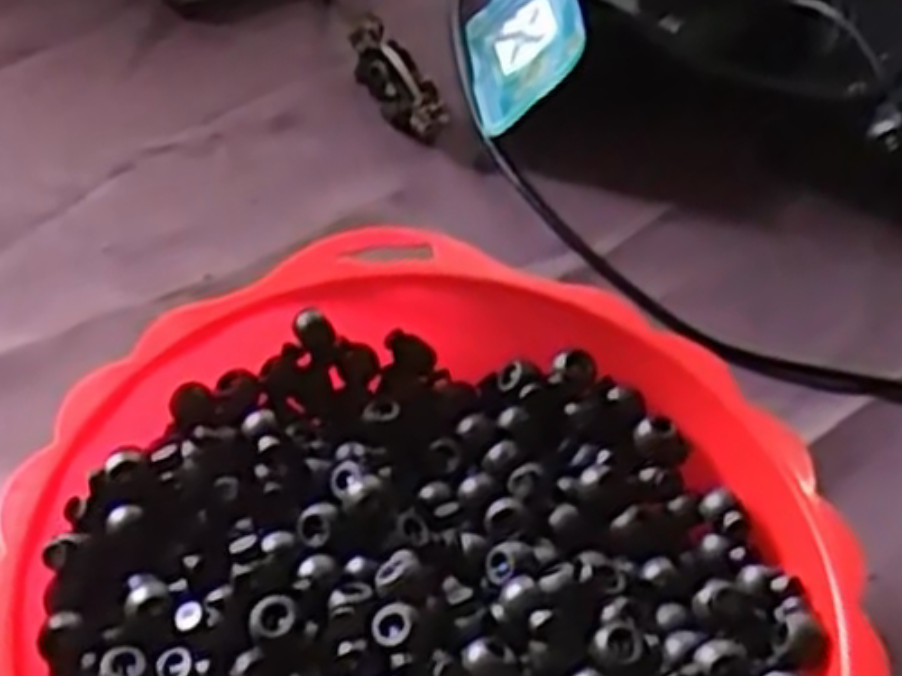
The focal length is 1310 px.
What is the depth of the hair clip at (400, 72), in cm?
61.7
